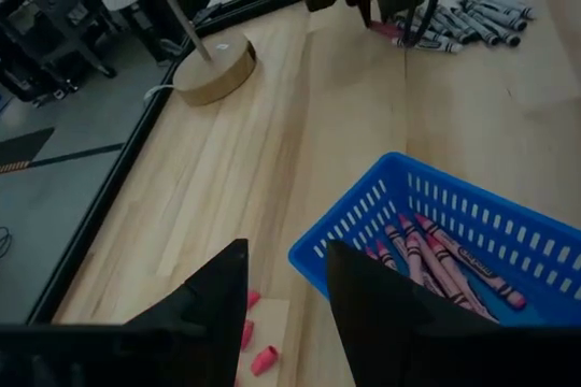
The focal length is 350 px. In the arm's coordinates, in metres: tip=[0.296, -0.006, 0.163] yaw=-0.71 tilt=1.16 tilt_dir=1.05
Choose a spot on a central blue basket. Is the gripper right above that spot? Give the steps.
Central blue basket: pixel (541, 254)
Going straight down, the gripper lands: below the image
Error right in the image: about 0.110 m
Error up in the image: about 0.053 m
Image right, in the arm's axes = (cos(yaw), sin(yaw)) = (cos(-0.71), sin(-0.71)) = (0.758, -0.652)
Image up, in the arm's axes = (-sin(yaw), cos(yaw)) = (0.652, 0.758)
Move = error right * image right + error up * image up = 0.110 * (0.758, -0.652) + 0.053 * (0.652, 0.758) = (0.118, -0.032) m
New position = tip + move = (0.296, -0.006) + (0.118, -0.032) = (0.414, -0.038) m
Length of the move = sqrt(0.118^2 + (-0.032)^2) = 0.122 m
Lined up (within 0.02 m)? 0.122 >= 0.02, so no
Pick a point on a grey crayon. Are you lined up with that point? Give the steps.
Grey crayon: pixel (508, 37)
Going straight down, the gripper lands: below the image
Error right in the image: about 0.198 m
Error up in the image: about 0.291 m
Image right, in the arm's axes = (cos(yaw), sin(yaw)) = (cos(-0.71), sin(-0.71)) = (0.758, -0.652)
Image up, in the arm's axes = (-sin(yaw), cos(yaw)) = (0.652, 0.758)
Move = error right * image right + error up * image up = 0.198 * (0.758, -0.652) + 0.291 * (0.652, 0.758) = (0.340, 0.091) m
New position = tip + move = (0.296, -0.006) + (0.340, 0.091) = (0.636, 0.085) m
Length of the move = sqrt(0.340^2 + 0.091^2) = 0.352 m
Lined up (within 0.02 m)? 0.352 >= 0.02, so no
